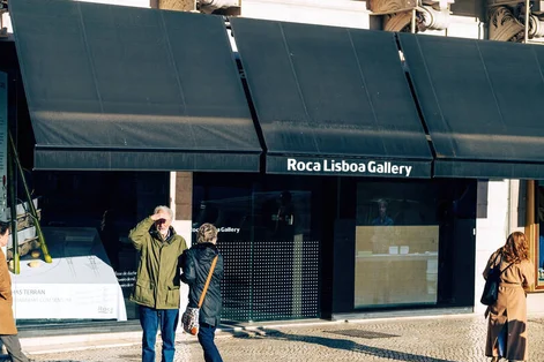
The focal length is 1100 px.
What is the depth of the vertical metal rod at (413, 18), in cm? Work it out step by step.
Endpoints: (413, 8), (413, 33)
Physical size ~ 35.9 cm
Size in the image = 33 - 8 = 25 px
Distance from the camera = focal length * physical size / size in the image = 1100 * 35.9 / 25 = 1579.6 cm
